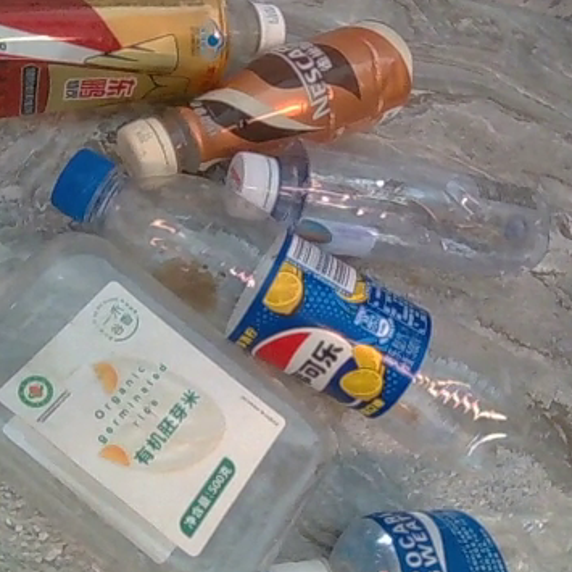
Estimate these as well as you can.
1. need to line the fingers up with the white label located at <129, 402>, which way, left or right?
To reach the white label located at <129, 402>, the hand has to go left.
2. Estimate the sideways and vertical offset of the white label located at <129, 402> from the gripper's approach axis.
To center the white label located at <129, 402> on the tool axis, the gripper moves 2.3 in to the left and 2.6 in down.
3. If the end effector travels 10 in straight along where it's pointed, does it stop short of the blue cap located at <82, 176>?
no
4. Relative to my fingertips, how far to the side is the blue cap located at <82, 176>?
For the fingers to line up with the blue cap located at <82, 176>, the hand should shift 3.5 in to the left.
